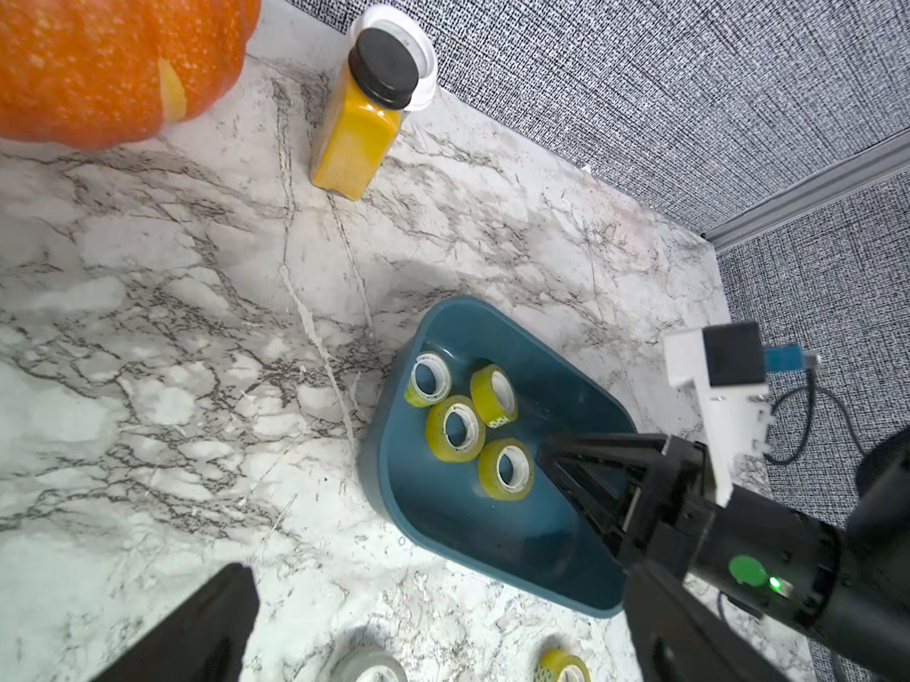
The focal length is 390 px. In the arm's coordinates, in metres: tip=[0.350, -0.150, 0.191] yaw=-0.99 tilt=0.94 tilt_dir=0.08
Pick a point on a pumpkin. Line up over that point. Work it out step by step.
Pumpkin: at (79, 74)
Going straight down, the gripper lands at: (271, 531)
Offset right in the image ~ -0.116 m
Offset up in the image ~ 0.178 m
Image right, in the arm's axes = (cos(yaw), sin(yaw)) = (cos(-0.99), sin(-0.99)) = (0.549, -0.836)
Image up, in the arm's axes = (-sin(yaw), cos(yaw)) = (0.836, 0.549)
Move = offset right * image right + offset up * image up = -0.116 * (0.549, -0.836) + 0.178 * (0.836, 0.549) = (0.085, 0.195) m
Target = tip + move = (0.350, -0.150) + (0.085, 0.195) = (0.435, 0.045) m
Length of the move = sqrt(0.085**2 + 0.195**2) = 0.213 m
Lined up to begin with (within 0.02 m)? 0.213 >= 0.02, so no
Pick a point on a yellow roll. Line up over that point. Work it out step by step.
Yellow roll: at (490, 386)
Going straight down, the gripper lands at: (271, 531)
Offset right in the image ~ 0.149 m
Offset up in the image ~ 0.098 m
Image right, in the arm's axes = (cos(yaw), sin(yaw)) = (cos(-0.99), sin(-0.99)) = (0.549, -0.836)
Image up, in the arm's axes = (-sin(yaw), cos(yaw)) = (0.836, 0.549)
Move = offset right * image right + offset up * image up = 0.149 * (0.549, -0.836) + 0.098 * (0.836, 0.549) = (0.164, -0.071) m
Target = tip + move = (0.350, -0.150) + (0.164, -0.071) = (0.514, -0.221) m
Length of the move = sqrt(0.164**2 + (-0.071)**2) = 0.179 m
Lined up to begin with (within 0.02 m)? 0.179 >= 0.02, so no
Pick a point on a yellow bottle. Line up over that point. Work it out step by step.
Yellow bottle: at (377, 81)
Going straight down, the gripper lands at: (271, 531)
Offset right in the image ~ 0.007 m
Offset up in the image ~ 0.236 m
Image right, in the arm's axes = (cos(yaw), sin(yaw)) = (cos(-0.99), sin(-0.99)) = (0.549, -0.836)
Image up, in the arm's axes = (-sin(yaw), cos(yaw)) = (0.836, 0.549)
Move = offset right * image right + offset up * image up = 0.007 * (0.549, -0.836) + 0.236 * (0.836, 0.549) = (0.201, 0.124) m
Target = tip + move = (0.350, -0.150) + (0.201, 0.124) = (0.551, -0.026) m
Length of the move = sqrt(0.201**2 + 0.124**2) = 0.236 m
Lined up to begin with (within 0.02 m)? 0.236 >= 0.02, so no
